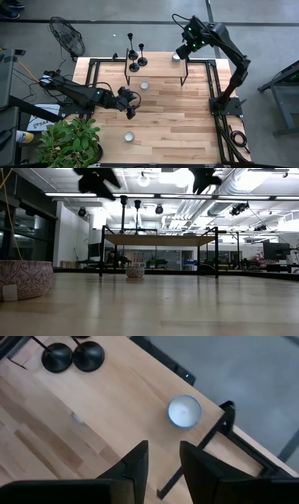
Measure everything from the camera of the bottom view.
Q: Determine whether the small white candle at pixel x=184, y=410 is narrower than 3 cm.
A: No.
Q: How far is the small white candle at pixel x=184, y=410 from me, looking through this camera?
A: Approximately 27 cm.
